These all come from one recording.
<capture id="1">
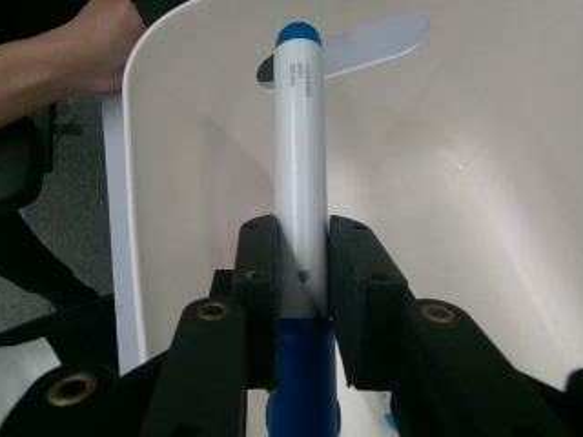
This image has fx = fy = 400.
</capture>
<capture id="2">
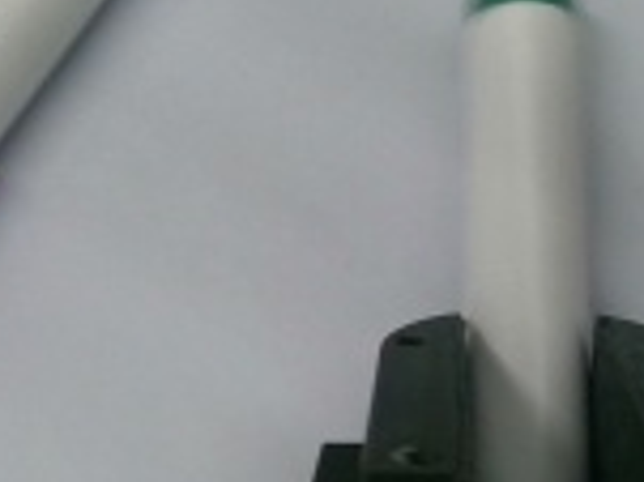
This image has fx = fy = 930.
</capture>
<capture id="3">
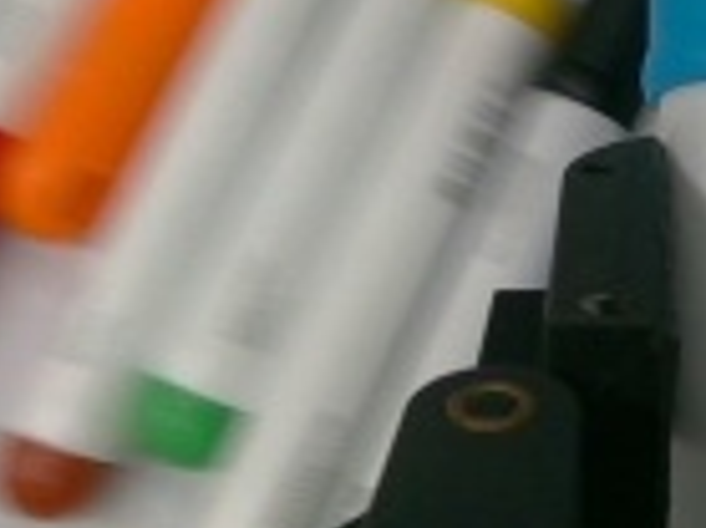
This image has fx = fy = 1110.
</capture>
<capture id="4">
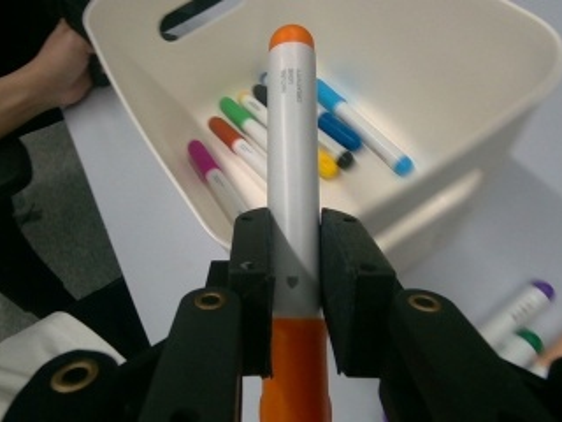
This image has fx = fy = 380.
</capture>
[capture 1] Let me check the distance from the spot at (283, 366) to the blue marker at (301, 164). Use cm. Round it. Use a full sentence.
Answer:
As the crow flies, the spot at (283, 366) to the blue marker at (301, 164) is 5 cm.
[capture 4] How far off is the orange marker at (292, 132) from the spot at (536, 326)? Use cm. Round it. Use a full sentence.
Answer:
In the real scene, the spot at (536, 326) and the orange marker at (292, 132) are separated by 23 cm, point to point.
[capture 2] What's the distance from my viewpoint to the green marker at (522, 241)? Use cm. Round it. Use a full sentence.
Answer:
Looking through the camera, the green marker at (522, 241) is about 9 cm away.
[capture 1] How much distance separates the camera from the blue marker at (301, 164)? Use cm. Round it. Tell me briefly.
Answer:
The blue marker at (301, 164) sits 11 cm from the camera.
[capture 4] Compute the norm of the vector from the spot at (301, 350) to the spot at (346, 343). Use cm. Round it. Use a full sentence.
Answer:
A string stretched from the spot at (301, 350) to the spot at (346, 343) would measure 2 cm.
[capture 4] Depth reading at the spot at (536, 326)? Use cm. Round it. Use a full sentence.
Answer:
In camera coordinates, the spot at (536, 326) has a depth of 25 cm.
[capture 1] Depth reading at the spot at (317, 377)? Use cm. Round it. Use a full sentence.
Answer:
The z-distance from the camera to the spot at (317, 377) is 9 cm.
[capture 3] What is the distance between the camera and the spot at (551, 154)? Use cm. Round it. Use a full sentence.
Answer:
The spot at (551, 154) lies at roughly 15 cm from the camera.
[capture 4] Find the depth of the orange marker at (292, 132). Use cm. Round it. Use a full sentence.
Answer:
From where the picture was taken, the orange marker at (292, 132) is about 12 cm away.
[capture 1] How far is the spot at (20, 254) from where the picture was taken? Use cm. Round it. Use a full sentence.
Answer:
Judging by eye, the spot at (20, 254) is 39 cm from the camera.
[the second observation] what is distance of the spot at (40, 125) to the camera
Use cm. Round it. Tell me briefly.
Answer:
The depth at the spot at (40, 125) is 14 cm.
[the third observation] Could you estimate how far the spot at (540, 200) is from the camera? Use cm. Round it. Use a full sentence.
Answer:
Relative to the camera, the spot at (540, 200) sits at a depth of 15 cm.
